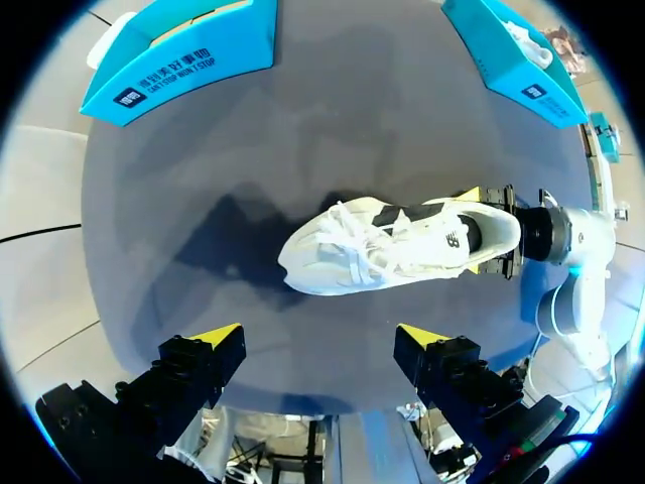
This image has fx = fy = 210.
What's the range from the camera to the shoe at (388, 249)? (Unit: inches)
7.7 in.
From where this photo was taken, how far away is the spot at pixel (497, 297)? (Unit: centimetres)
29.3 cm.
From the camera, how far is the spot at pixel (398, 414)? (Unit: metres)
0.593 m.
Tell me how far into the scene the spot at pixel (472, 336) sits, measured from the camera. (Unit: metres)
0.304 m.
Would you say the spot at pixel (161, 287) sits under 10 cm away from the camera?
No.
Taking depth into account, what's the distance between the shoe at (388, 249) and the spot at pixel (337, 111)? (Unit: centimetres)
20.7 cm.
